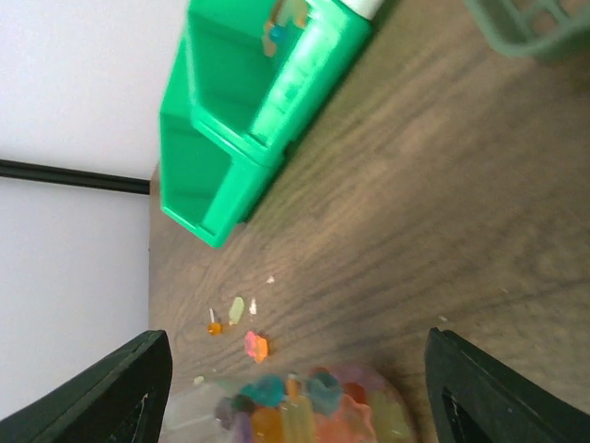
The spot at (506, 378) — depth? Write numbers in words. Sixty-eight millimetres.
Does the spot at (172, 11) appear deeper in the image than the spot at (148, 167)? No.
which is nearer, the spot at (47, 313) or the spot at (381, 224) The spot at (381, 224).
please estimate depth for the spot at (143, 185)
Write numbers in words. Nine hundred forty millimetres.
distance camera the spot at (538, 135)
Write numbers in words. One hundred forty-two millimetres.
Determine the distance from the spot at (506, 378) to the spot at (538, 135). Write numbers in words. One hundred eleven millimetres.
